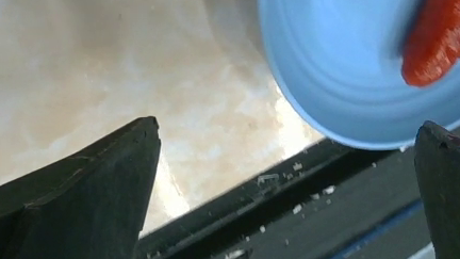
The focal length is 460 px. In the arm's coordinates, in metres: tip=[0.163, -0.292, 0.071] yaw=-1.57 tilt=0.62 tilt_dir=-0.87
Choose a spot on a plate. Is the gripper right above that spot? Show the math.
Plate: at (339, 6)
Going straight down, the gripper lands at: (214, 60)
Error right in the picture ≈ 0.060 m
Error up in the picture ≈ 0.016 m
Picture right, in the arm's axes = (cos(yaw), sin(yaw)) = (cos(-1.57), sin(-1.57)) = (0.001, -1.000)
Picture up, in the arm's axes = (-sin(yaw), cos(yaw)) = (1.000, 0.001)
Move = error right * picture right + error up * picture up = 0.060 * (0.001, -1.000) + 0.016 * (1.000, 0.001) = (0.016, -0.060) m
Target = tip + move = (0.163, -0.292) + (0.016, -0.060) = (0.179, -0.352) m
Length of the move = sqrt(0.016^2 + (-0.060)^2) = 0.062 m
Lined up (within 0.02 m)? 0.062 >= 0.02, so no
